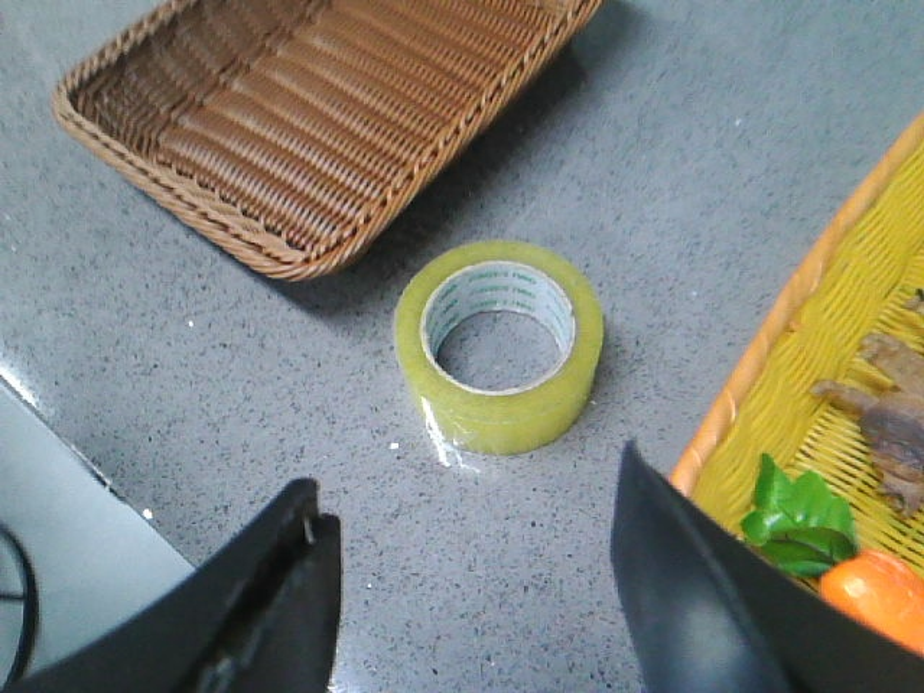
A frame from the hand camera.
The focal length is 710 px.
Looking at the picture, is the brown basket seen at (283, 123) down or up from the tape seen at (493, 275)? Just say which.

up

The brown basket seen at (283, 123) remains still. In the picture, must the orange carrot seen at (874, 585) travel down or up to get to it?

up

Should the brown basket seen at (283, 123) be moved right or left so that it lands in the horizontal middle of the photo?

right

